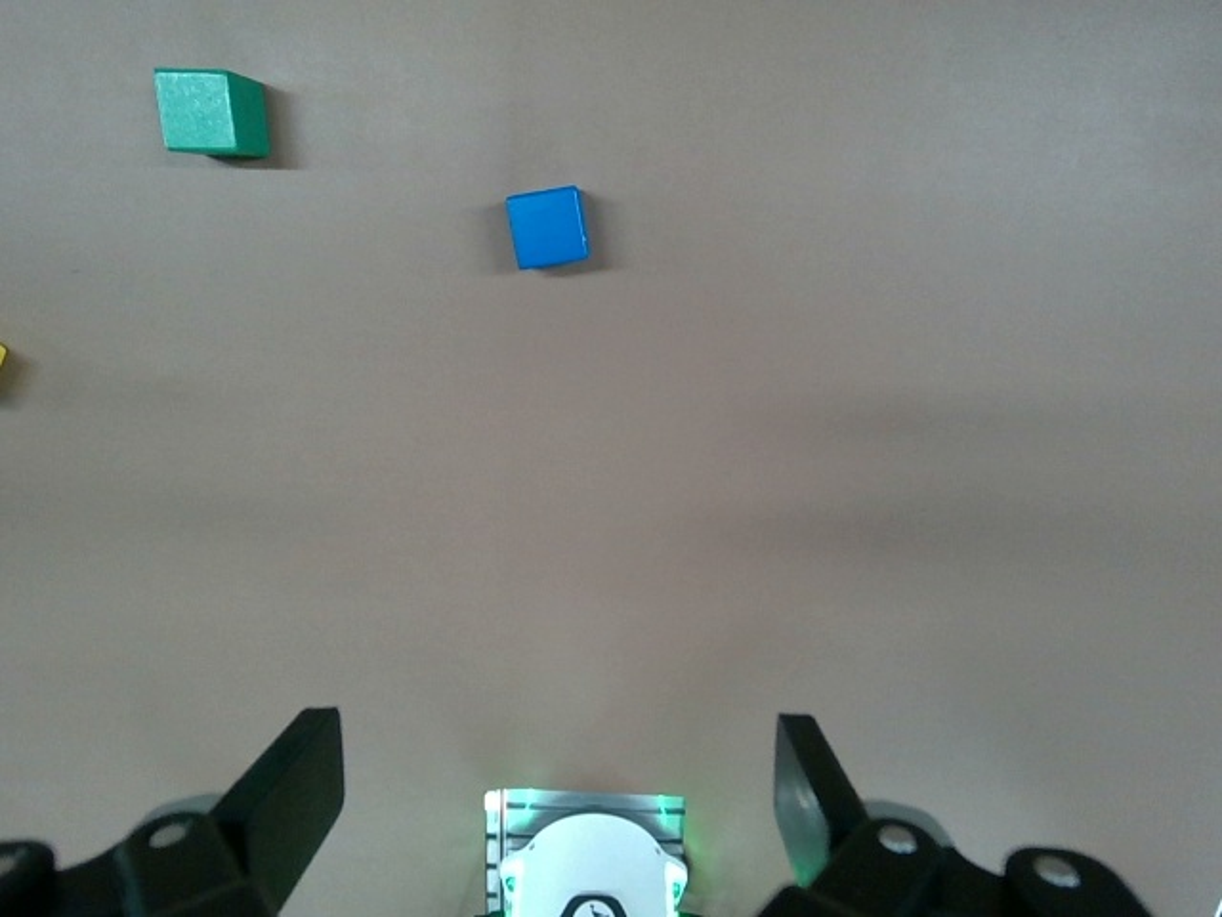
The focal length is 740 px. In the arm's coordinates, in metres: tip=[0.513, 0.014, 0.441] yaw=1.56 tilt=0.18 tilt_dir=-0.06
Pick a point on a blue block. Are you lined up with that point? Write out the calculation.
Blue block: at (545, 218)
Spot straight below the gripper: (600, 373)
Error right in the image ~ -0.035 m
Error up in the image ~ 0.118 m
Image right, in the arm's axes = (cos(yaw), sin(yaw)) = (cos(1.56), sin(1.56)) = (0.011, 1.000)
Image up, in the arm's axes = (-sin(yaw), cos(yaw)) = (-1.000, 0.011)
Move = error right * image right + error up * image up = -0.035 * (0.011, 1.000) + 0.118 * (-1.000, 0.011) = (-0.118, -0.034) m
Goal = tip + move = (0.513, 0.014) + (-0.118, -0.034) = (0.395, -0.020) m
Length of the move = sqrt((-0.118)**2 + (-0.034)**2) = 0.123 m
Lined up (within 0.02 m)? 0.123 >= 0.02, so no
